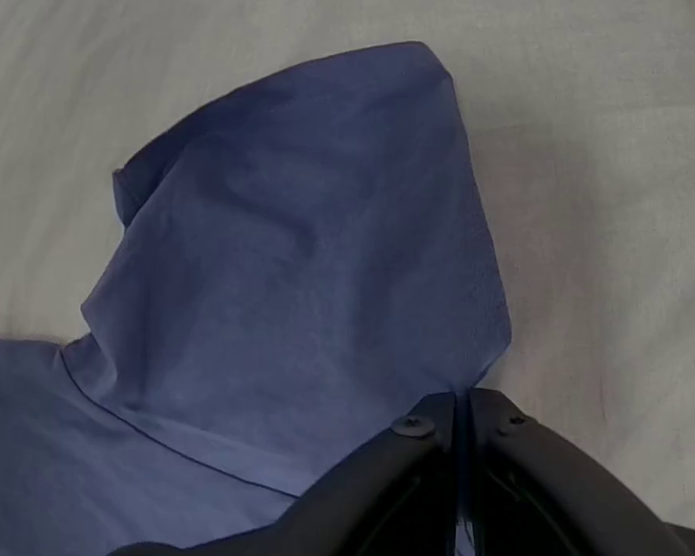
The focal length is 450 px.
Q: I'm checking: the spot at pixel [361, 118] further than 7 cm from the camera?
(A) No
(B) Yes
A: (B) Yes
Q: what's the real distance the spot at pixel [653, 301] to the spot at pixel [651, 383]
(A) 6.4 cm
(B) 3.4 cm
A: (B) 3.4 cm
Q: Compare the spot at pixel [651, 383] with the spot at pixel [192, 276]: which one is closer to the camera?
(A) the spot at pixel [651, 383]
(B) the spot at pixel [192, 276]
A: (A) the spot at pixel [651, 383]
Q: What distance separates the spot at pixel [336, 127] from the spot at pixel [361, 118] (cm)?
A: 1.1 cm
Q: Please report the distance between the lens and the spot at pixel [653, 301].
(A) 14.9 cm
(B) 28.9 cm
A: (A) 14.9 cm
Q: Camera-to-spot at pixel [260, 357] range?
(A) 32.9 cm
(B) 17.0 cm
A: (B) 17.0 cm
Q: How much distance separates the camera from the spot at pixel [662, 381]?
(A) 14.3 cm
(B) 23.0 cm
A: (A) 14.3 cm
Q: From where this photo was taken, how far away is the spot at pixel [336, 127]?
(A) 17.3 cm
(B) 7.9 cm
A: (A) 17.3 cm
